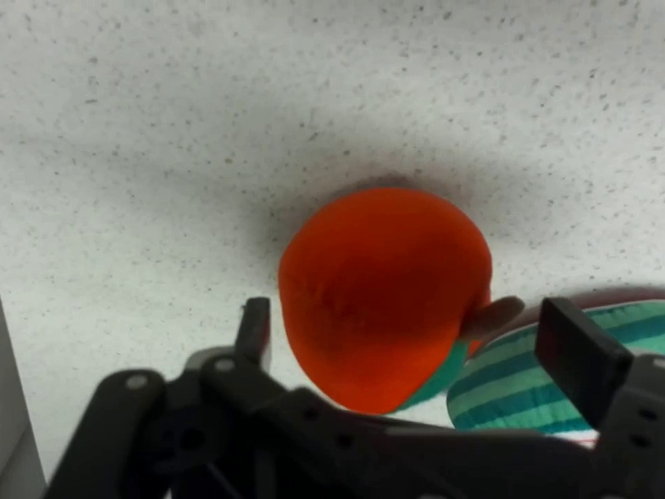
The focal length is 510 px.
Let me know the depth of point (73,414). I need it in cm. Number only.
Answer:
36
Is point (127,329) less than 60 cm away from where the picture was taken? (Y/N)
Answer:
Y
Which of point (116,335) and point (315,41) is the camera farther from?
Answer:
point (116,335)
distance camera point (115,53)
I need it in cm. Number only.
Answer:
17
